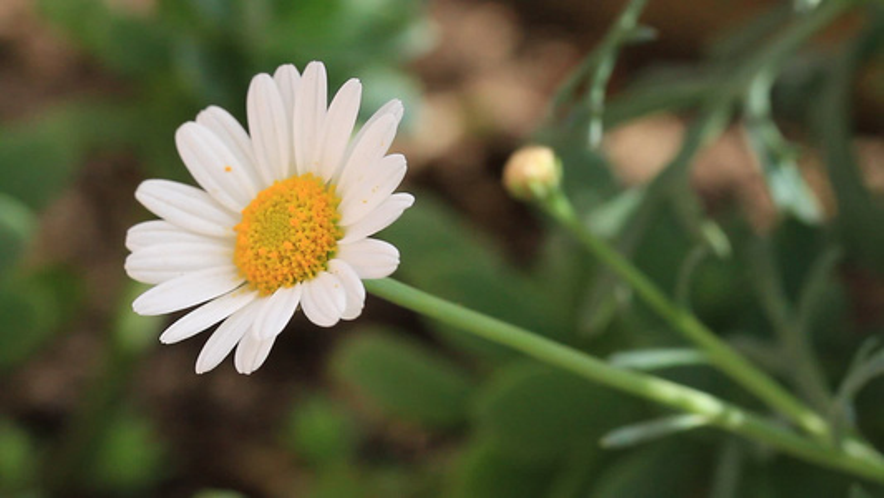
Side to side, the width of the white daisy flower is about 4 centimetres.
distance from the flower bud near (x=533, y=173) to the yellow pollen disc near (x=287, y=233) is roughly 3 centimetres
